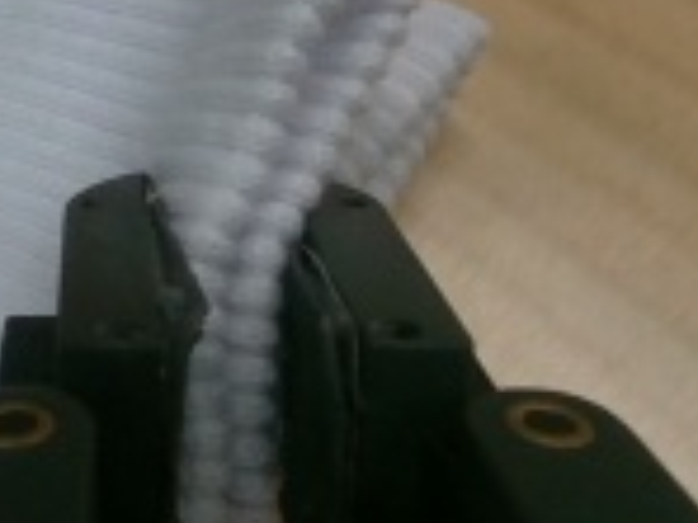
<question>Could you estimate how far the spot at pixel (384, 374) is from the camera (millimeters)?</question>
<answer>77</answer>
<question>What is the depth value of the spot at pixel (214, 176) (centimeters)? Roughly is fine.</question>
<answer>10</answer>
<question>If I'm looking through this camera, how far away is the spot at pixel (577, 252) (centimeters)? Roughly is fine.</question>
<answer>13</answer>
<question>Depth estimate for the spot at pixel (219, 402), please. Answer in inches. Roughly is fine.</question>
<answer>4</answer>
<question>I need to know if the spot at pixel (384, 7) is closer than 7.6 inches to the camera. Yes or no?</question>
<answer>Yes.</answer>
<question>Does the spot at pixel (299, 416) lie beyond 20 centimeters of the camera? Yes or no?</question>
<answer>No.</answer>
